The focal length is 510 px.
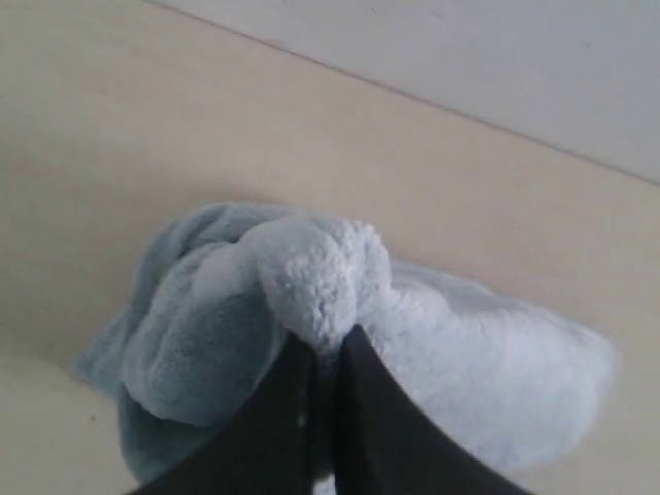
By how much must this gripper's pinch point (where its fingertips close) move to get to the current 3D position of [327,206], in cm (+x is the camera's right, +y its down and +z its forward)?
(0.0, -4.9, 30.3)

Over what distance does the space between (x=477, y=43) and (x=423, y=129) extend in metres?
0.099

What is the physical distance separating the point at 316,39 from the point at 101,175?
21.3 cm

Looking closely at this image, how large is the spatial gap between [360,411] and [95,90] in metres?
0.452

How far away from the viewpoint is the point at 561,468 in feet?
1.219

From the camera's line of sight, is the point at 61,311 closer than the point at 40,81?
Yes

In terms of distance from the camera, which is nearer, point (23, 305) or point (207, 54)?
point (23, 305)

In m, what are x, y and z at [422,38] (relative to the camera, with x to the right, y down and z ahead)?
(0.070, -0.140, 0.381)

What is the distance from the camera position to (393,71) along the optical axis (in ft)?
1.421

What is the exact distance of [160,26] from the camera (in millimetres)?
475

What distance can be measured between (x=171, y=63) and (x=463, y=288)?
322 millimetres

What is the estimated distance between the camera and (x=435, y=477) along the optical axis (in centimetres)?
6.2

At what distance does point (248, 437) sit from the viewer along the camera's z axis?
0.072 meters

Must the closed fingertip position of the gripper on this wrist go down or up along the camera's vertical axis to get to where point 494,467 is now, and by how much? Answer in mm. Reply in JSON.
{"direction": "down", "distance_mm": 133}

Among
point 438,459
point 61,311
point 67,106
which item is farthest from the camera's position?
point 67,106

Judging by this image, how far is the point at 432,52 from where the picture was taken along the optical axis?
39.0cm

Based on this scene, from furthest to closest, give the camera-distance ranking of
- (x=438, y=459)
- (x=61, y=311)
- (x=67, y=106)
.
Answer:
(x=67, y=106)
(x=61, y=311)
(x=438, y=459)

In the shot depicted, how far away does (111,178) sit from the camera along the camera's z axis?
1.396 ft

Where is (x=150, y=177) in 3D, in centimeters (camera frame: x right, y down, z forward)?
(-14.9, -4.1, 42.7)

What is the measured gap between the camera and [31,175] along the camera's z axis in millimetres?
425

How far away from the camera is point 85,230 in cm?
41.1

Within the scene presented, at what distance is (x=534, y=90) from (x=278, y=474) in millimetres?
387

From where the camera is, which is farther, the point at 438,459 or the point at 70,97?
the point at 70,97

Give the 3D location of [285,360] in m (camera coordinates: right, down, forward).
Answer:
(-0.008, 0.025, 0.097)

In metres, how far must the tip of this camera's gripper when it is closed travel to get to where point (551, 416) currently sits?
0.295

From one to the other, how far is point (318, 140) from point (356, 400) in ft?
1.223

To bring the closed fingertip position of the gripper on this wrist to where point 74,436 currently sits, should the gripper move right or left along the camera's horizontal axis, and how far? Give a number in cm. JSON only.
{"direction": "left", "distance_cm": 18.0}
